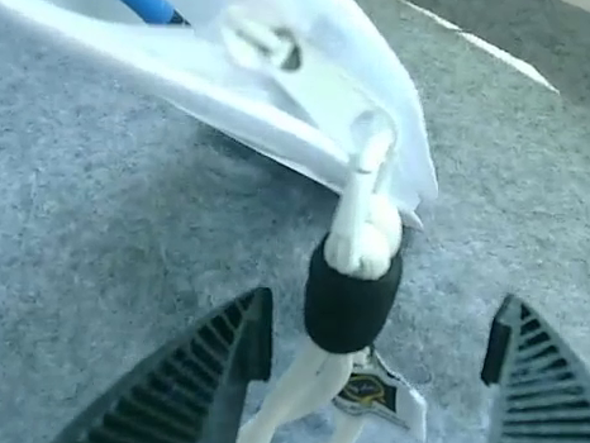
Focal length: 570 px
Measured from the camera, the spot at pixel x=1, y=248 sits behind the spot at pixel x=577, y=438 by 16.1cm.
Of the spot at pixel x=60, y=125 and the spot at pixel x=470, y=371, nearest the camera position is the spot at pixel x=470, y=371.
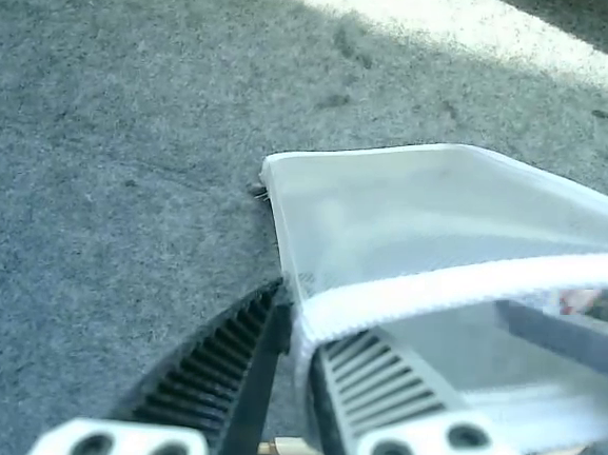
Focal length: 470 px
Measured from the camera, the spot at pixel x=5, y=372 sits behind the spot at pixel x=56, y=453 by 18.9cm.
